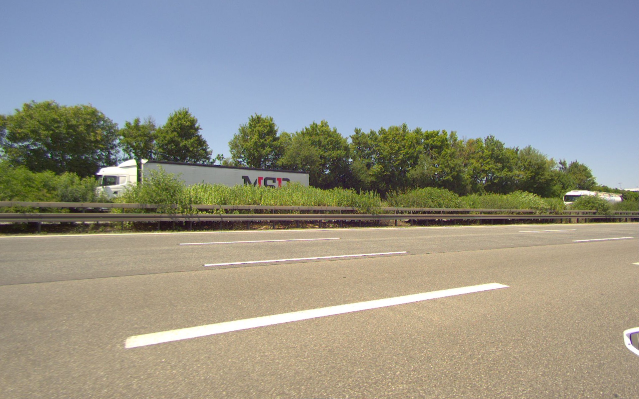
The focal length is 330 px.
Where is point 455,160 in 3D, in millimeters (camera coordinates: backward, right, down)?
(-55736, 22676, -6767)

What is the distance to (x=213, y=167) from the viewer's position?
26.5m

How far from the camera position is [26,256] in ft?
24.4

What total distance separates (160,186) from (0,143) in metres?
28.7

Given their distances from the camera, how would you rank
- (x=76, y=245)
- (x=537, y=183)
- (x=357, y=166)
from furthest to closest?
(x=537, y=183), (x=357, y=166), (x=76, y=245)

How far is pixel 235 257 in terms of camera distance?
7.92m

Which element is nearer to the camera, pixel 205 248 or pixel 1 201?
pixel 205 248

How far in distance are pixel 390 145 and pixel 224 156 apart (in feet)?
81.4

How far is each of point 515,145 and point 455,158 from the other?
810 inches

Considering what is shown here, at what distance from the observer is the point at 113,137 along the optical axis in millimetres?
33672

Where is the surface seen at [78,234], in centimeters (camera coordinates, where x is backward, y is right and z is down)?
(-1137, -845, 110)

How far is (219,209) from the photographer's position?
15318 mm

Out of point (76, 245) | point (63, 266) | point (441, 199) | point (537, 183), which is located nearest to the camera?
point (63, 266)

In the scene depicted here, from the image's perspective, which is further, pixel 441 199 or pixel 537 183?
pixel 537 183

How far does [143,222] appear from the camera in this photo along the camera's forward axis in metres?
14.9

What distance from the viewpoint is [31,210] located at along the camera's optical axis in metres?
12.1

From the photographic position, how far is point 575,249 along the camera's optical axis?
36.2 feet

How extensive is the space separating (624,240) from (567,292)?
12.3m

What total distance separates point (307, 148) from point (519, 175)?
46.1 m

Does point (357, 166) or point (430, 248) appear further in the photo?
point (357, 166)

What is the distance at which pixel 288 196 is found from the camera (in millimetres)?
17508

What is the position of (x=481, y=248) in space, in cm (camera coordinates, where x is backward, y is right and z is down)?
(-1069, 520, 145)

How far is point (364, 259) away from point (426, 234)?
22.9ft
